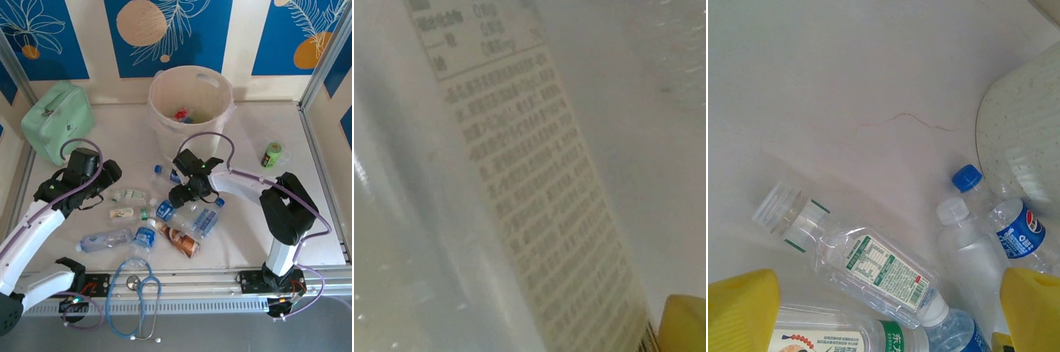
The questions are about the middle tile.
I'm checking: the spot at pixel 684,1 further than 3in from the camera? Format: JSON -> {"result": true}
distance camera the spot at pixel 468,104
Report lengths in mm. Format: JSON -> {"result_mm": 73}
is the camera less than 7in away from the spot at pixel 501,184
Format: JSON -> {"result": true}
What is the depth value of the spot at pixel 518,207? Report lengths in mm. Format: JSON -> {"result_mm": 78}
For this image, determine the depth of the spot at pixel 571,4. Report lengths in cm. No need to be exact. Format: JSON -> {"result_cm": 11}
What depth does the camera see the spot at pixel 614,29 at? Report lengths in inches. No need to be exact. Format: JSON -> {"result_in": 5}
